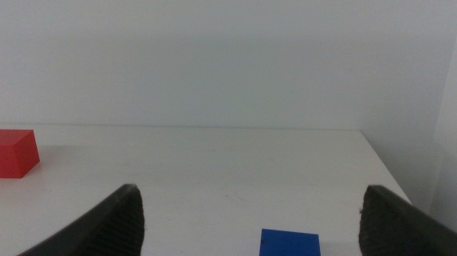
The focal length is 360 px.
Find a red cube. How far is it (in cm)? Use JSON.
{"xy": [7, 148], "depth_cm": 48.1}
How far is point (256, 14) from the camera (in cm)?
59.5
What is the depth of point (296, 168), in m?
0.527
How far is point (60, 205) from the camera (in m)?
0.444
